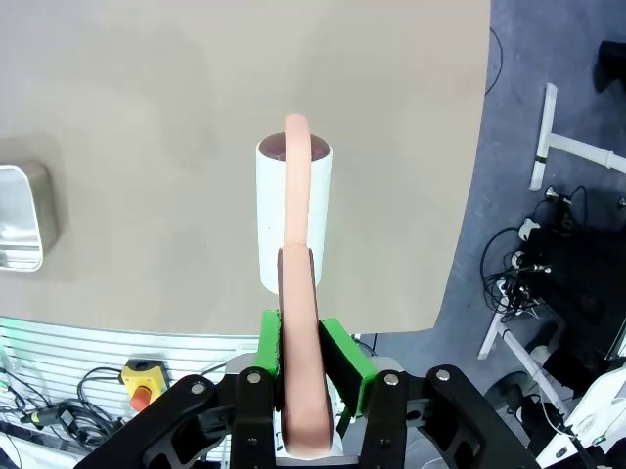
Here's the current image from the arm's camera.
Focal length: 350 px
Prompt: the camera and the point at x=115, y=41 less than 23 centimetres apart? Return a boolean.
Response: false

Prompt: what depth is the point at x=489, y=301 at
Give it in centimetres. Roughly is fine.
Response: 142 centimetres

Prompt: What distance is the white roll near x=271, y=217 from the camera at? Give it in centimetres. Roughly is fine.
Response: 19 centimetres

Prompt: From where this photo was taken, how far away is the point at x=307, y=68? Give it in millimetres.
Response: 334 millimetres

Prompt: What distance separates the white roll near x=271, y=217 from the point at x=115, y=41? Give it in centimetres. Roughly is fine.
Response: 29 centimetres

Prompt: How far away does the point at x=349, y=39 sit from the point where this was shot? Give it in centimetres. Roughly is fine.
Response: 33 centimetres

